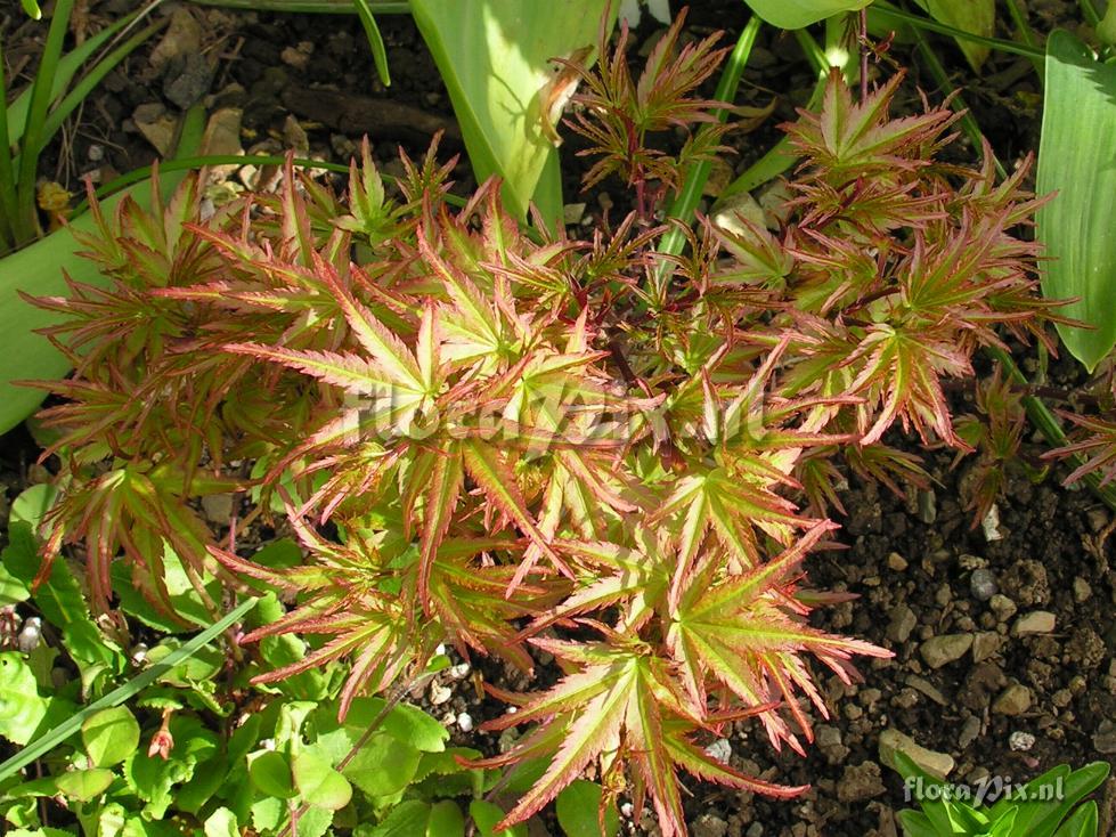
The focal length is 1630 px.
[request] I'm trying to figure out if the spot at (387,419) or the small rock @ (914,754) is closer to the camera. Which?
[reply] the spot at (387,419)
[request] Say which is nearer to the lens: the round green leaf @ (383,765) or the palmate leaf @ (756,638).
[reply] the palmate leaf
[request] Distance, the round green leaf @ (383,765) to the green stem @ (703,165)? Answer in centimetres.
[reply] around 19.8 cm
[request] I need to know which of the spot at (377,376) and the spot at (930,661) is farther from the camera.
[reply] the spot at (930,661)
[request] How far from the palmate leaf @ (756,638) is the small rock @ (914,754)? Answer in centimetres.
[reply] around 13.3 cm
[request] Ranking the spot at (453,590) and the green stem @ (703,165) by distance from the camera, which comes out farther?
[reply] the green stem @ (703,165)
